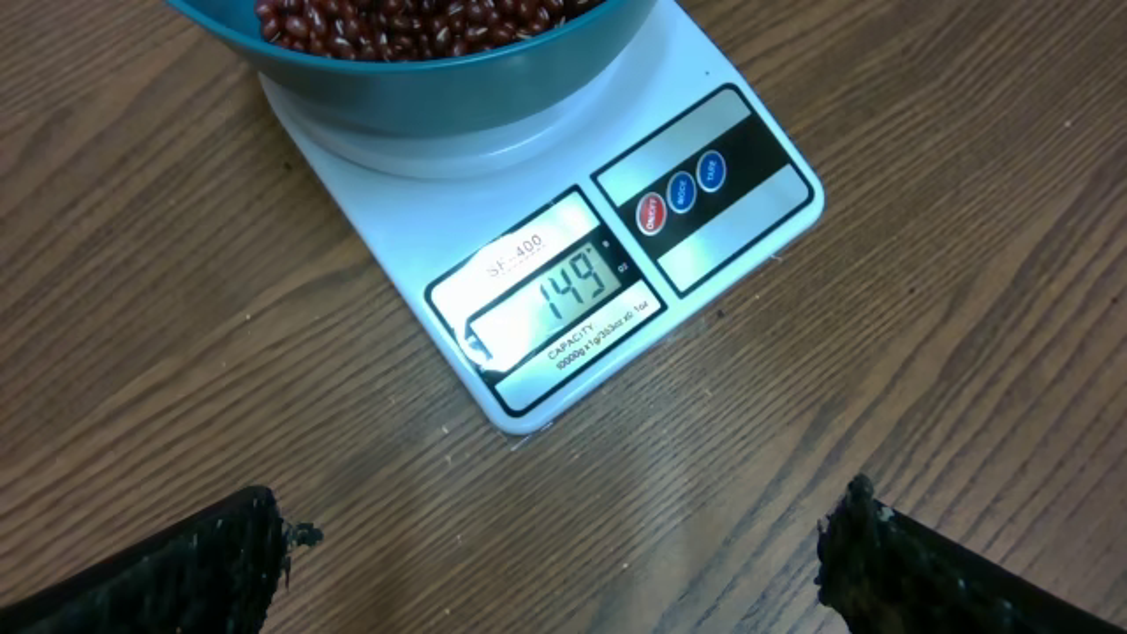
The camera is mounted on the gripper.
<question>Express, in the camera's frame, the shift needed to bring the scale at (560, 228) to the location of the display at (576, 282): left/right, up/down, forward/back. (in centimeters) Count right and up and forward as positive.</question>
<answer>(0.6, -2.0, -0.2)</answer>
<question>Is the width of the display under 1 cm?</question>
<answer>no</answer>
